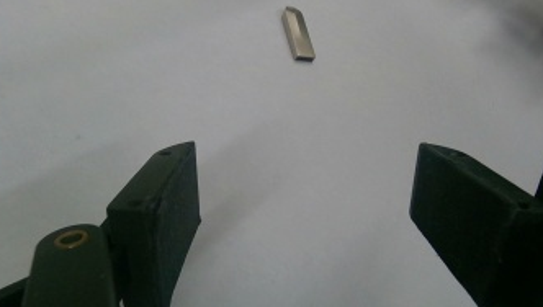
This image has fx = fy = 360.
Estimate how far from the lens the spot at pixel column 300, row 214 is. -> approximately 16.2 centimetres
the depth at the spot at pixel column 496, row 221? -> approximately 7.2 centimetres
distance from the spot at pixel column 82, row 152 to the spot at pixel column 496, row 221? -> approximately 13.7 centimetres
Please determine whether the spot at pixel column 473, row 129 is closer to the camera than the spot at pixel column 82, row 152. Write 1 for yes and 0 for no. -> 0
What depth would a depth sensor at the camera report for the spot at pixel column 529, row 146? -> approximately 26.4 centimetres
